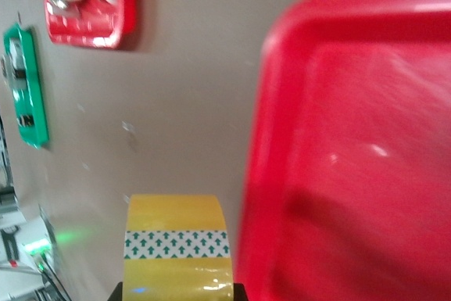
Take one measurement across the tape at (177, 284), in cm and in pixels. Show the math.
True span ≈ 5.1 cm
Edge pixels: (123, 285), (232, 285)
Span in pixels = 232 - 123 = 109 px
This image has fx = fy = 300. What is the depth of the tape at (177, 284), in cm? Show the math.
Distance from the camera = focal length * true span / span in pixels = 300 * 5.1 / 109 = 14.0 cm
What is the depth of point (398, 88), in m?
0.185
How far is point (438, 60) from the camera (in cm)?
16.8
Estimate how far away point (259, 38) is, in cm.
25.7
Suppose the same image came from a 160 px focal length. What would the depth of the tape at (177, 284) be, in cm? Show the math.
Distance from the camera = focal length * true span / span in pixels = 160 * 5.1 / 109 = 7.5 cm
